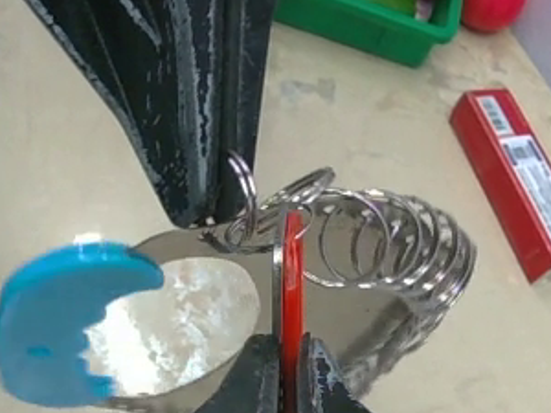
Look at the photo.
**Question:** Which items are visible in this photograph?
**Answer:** Metal coils, a blue piece, a red box, a green container, a round red object and black gripper parts.

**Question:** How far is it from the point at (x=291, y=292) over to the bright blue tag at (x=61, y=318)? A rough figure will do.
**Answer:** Around 5 cm.

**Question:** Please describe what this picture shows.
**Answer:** The picture is a close view of shiny metal rings or coils beside a bright blue piece, with black gripper parts in the foreground and a few colourful objects behind.

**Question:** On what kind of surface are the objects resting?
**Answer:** They are resting on a pale beige surface with some worn marks.

